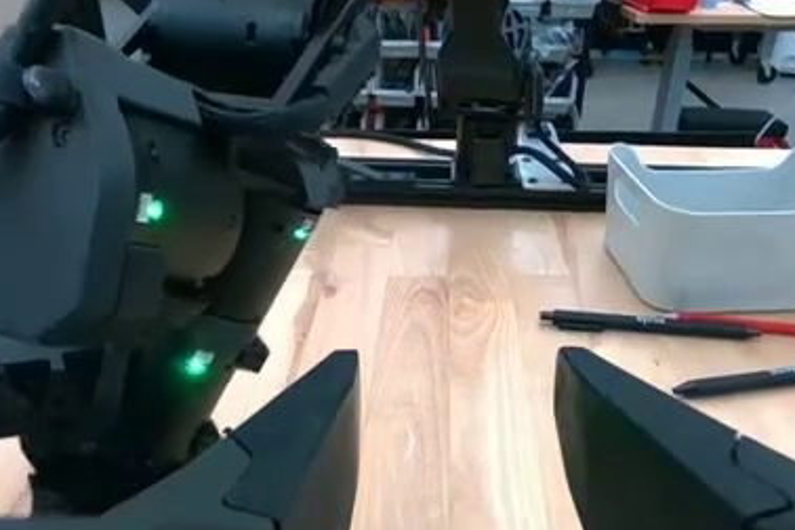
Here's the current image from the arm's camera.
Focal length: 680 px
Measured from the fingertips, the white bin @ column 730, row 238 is 39.7 cm away.
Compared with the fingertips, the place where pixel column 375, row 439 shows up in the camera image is lower.
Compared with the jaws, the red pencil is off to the right.
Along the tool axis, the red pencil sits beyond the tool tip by 31.4 cm.
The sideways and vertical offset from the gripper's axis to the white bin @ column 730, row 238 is 21.1 cm right and 8.6 cm down.
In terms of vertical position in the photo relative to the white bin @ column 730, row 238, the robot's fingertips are further down.
